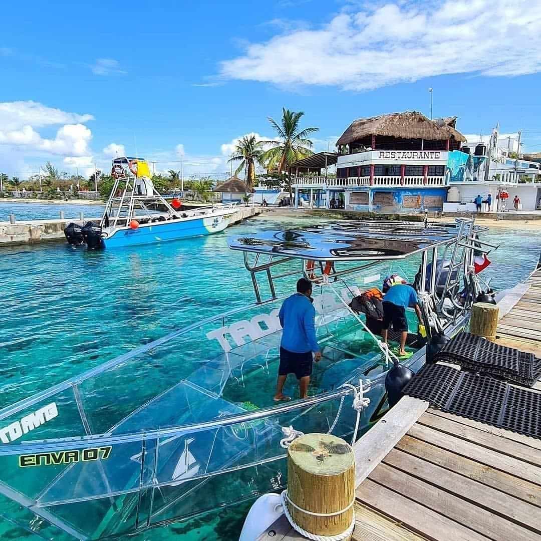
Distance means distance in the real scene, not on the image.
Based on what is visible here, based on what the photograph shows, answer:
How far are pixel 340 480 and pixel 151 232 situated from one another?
23155 millimetres

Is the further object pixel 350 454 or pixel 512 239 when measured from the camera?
pixel 512 239

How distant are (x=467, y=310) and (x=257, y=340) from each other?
4.35 m

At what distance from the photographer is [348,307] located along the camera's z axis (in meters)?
4.72

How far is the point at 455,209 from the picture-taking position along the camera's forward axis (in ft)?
112

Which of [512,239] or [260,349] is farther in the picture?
[512,239]

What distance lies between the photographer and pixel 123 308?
1152 cm

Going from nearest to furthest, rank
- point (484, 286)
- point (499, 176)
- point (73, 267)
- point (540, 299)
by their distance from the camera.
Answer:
point (540, 299) → point (484, 286) → point (73, 267) → point (499, 176)

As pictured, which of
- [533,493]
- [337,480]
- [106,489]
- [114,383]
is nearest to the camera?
[337,480]

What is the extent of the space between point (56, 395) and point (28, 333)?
21.0 ft

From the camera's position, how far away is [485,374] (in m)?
4.40

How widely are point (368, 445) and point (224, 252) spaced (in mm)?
18582

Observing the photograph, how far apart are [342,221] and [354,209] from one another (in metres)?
30.3

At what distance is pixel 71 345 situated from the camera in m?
8.66

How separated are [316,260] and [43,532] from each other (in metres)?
3.65

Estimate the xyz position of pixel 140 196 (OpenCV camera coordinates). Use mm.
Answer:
(-7695, -4374, 23594)

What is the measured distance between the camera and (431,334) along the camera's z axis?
5.67 metres

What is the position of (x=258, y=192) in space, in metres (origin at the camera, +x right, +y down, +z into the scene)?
(-1.75, -11.19, 56.91)

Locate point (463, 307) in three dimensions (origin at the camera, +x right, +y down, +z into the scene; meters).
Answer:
(3.81, 0.74, 7.88)

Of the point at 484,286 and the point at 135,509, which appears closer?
the point at 135,509

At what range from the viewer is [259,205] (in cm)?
5144

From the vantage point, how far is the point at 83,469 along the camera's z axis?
3443 millimetres

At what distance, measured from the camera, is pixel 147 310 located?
11234 mm
